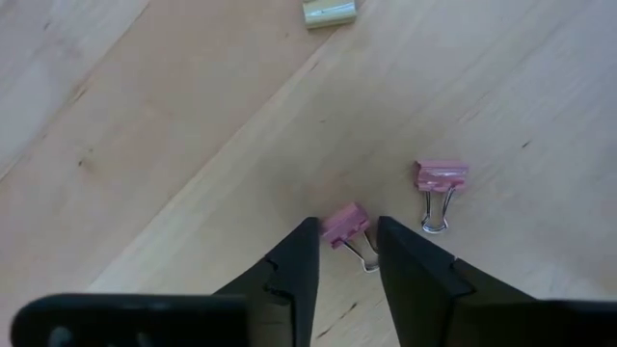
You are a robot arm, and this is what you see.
Tell me the distance from the viewpoint to the small pink binder clip @ (343, 224). (Unit: inches)
Answer:
3.8 inches
How far does the small pink binder clip @ (343, 224) sit from the spot at (144, 260)? (Unit: inches)
Answer:
2.7 inches
What's the spatial distance between the spot at (245, 119) and the spot at (165, 96)? (Unit: inches)
Answer:
1.0 inches
please estimate depth for the spot at (69, 133)
(Unit: inches)
Answer:
3.7 inches
Checking: how far is the spot at (70, 241) from my camera right now? (Unit: inches)
Answer:
4.1 inches
